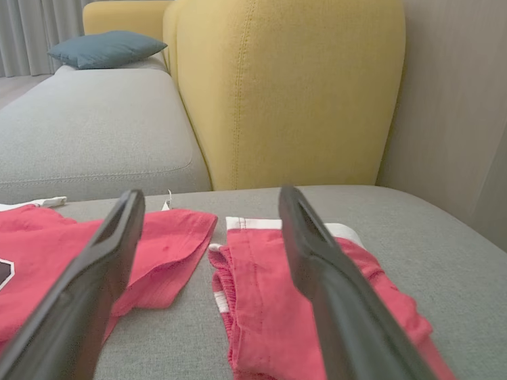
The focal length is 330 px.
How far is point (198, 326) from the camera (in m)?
0.252
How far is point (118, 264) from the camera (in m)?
0.083
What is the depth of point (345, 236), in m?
0.298
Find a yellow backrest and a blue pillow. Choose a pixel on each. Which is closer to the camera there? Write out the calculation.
Yellow backrest: pixel (289, 39), depth ≈ 48.8 cm
Blue pillow: pixel (99, 51), depth ≈ 155.9 cm
Compare the depths: 48.8 < 155.9
Closer: yellow backrest
